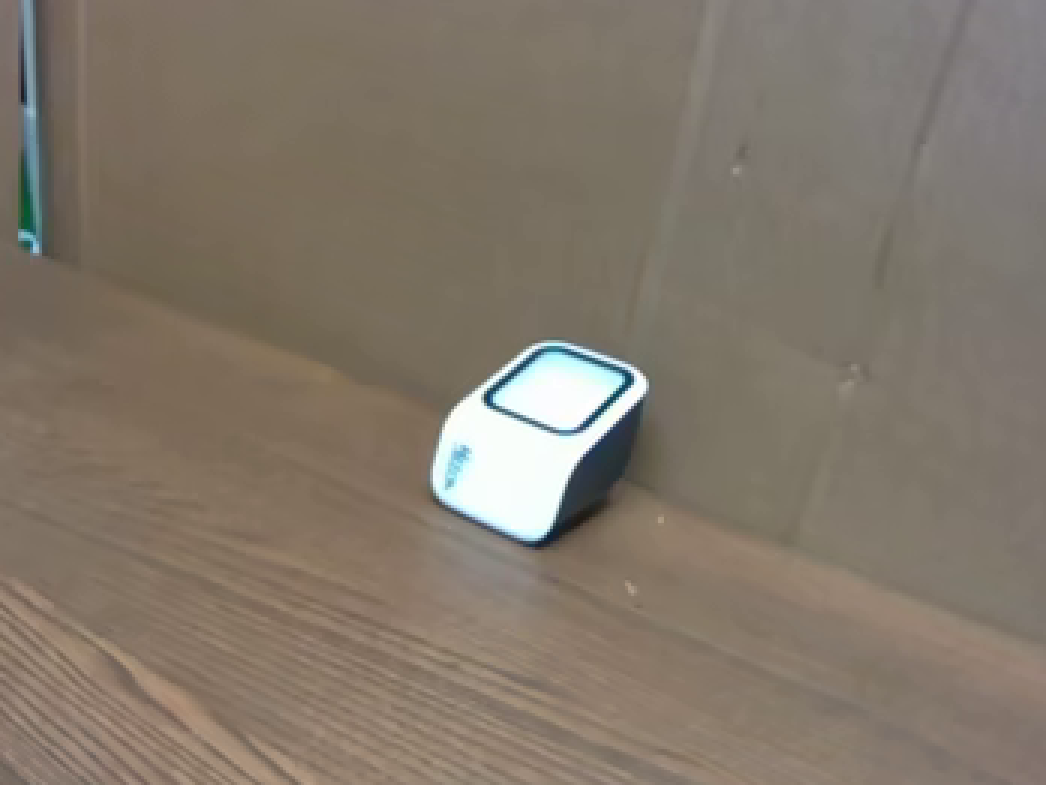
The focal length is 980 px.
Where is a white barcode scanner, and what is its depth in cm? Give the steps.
Pixel: (536, 434)
Edges: (464, 399), (620, 477)
Size in the image = sqrt((620 - 464)**2 + (477 - 399)**2) = 174 px
Real size ~ 11.0 cm
Distance from the camera = focal length * real size / size in the image = 980 * 11.0 / 174 = 62.0 cm
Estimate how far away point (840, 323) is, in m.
0.586
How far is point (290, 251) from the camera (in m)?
0.837
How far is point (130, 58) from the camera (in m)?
0.916
